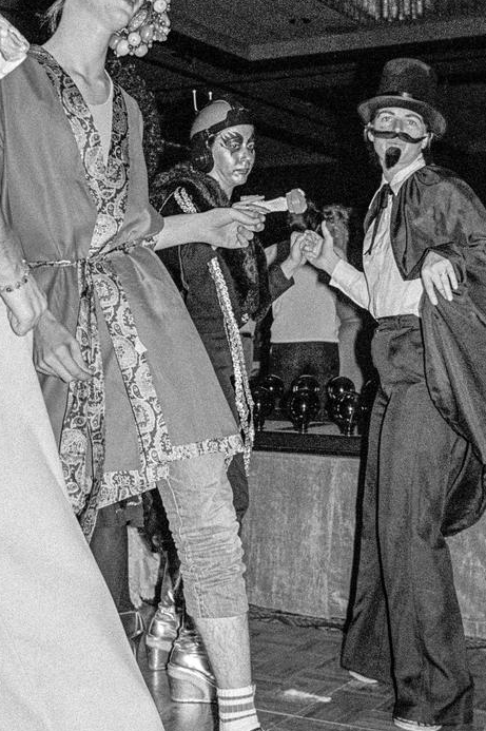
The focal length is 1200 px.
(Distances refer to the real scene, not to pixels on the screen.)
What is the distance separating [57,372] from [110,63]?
1028 millimetres

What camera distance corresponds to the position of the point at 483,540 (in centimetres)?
354

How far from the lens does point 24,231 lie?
2.14m

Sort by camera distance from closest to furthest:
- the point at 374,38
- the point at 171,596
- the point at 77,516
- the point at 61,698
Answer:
the point at 61,698 < the point at 77,516 < the point at 171,596 < the point at 374,38

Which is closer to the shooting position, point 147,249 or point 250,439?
point 147,249

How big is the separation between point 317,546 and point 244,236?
57.5 inches

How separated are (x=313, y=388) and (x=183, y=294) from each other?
37.7 inches

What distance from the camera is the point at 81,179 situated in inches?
84.8

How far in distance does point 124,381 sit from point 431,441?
0.98m

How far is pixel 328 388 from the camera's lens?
4195 mm

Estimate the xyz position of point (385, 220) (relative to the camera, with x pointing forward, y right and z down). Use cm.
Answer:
(310, 37, -37)

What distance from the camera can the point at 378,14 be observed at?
26.3 feet

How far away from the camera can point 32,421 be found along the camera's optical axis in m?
1.70

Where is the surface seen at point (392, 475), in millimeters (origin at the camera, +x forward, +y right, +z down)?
(2937, 359, 262)

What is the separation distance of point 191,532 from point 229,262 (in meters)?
1.23

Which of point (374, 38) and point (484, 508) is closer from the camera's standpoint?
point (484, 508)

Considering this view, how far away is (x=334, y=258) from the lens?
3.27 m

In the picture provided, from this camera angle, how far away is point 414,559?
2.88 metres

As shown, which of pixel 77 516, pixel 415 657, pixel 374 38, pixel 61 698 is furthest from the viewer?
pixel 374 38

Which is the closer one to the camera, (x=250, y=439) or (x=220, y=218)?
(x=220, y=218)

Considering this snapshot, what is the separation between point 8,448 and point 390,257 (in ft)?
5.27

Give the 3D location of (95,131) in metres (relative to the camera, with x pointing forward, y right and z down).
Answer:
(2.22, -0.28, -0.44)

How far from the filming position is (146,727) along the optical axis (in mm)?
1720
